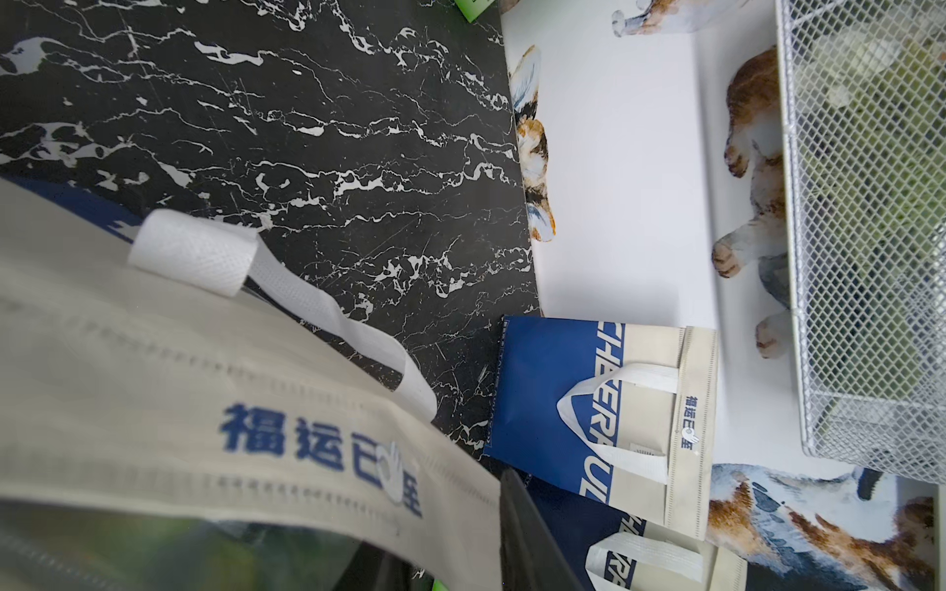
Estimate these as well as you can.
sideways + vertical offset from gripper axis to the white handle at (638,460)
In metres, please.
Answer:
0.187 metres to the right and 0.208 metres down.
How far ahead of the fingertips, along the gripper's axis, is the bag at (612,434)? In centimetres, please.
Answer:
21.3 centimetres.
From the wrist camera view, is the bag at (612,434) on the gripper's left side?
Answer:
No.
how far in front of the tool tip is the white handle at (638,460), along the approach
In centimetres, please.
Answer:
17.9 centimetres.
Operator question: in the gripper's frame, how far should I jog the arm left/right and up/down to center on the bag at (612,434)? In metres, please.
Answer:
0.173 metres to the right and 0.209 metres down.
